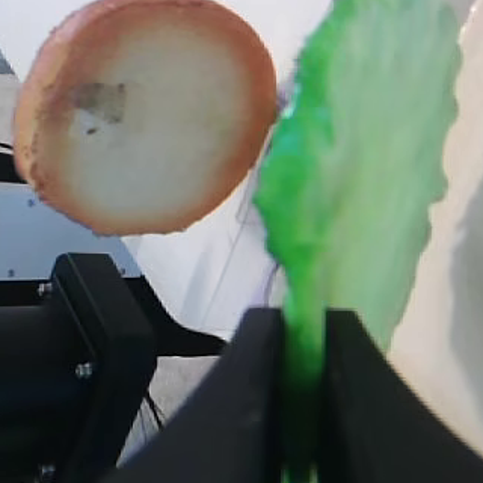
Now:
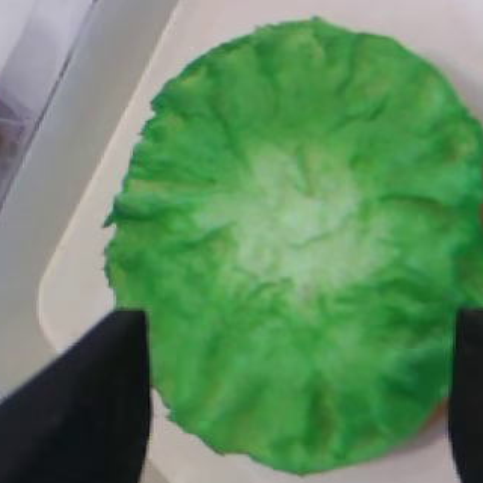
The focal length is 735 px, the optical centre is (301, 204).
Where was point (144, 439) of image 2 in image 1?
on the gripper
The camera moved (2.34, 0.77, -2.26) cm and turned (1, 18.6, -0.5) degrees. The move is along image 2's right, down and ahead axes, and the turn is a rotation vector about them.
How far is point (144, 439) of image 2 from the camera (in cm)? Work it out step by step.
Match in image 1: it moves with the camera, so can't triangulate
Depth by eye ≈ 11.7 cm
